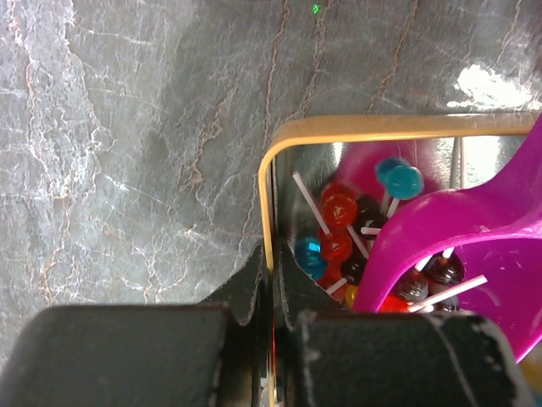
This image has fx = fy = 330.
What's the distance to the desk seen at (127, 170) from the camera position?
Roughly 0.152 m from the viewpoint.
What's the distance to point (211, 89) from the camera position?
Roughly 0.137 m from the viewpoint.
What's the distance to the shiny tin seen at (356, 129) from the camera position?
Roughly 0.109 m from the viewpoint.
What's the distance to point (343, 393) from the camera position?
Roughly 0.029 m from the viewpoint.
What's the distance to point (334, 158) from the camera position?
Roughly 0.143 m from the viewpoint.
